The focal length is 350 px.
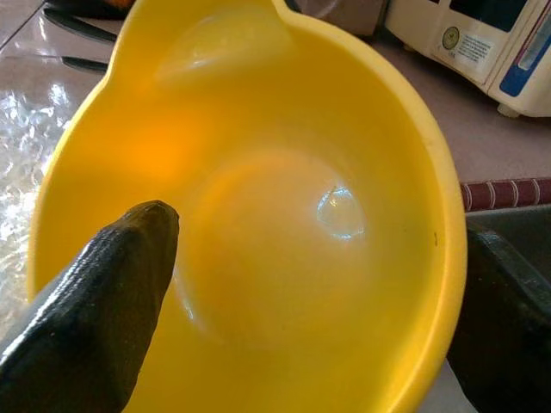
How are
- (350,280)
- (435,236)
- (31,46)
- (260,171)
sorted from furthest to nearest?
(31,46) → (260,171) → (350,280) → (435,236)

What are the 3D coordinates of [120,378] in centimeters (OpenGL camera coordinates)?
(-2.8, -3.3, -6.5)

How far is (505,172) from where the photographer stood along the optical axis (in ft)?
0.803

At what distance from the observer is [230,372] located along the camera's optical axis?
111 millimetres

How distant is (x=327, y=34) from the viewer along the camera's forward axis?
0.073 meters

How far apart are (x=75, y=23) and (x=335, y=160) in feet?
1.266

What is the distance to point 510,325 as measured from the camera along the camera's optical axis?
0.203ft

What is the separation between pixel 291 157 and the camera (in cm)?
12.3

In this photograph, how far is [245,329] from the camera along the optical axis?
0.382 feet

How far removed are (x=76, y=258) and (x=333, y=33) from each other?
0.229ft

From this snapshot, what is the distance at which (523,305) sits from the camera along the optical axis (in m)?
0.060

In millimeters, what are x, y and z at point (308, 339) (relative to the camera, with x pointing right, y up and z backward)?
(12, -43, -108)

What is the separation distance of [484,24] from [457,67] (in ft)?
0.126

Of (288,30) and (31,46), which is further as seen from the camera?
(31,46)

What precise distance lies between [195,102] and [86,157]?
42 mm

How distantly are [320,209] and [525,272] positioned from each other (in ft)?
0.209

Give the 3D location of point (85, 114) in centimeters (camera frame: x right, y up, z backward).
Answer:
(-6.1, 2.9, -11.3)

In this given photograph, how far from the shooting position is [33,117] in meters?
0.238

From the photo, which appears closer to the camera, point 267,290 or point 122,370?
point 122,370

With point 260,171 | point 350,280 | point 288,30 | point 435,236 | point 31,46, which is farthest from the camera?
point 31,46

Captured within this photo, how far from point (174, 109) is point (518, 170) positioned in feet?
0.820

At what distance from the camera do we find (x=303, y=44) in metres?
0.082

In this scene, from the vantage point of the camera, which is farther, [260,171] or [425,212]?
[260,171]
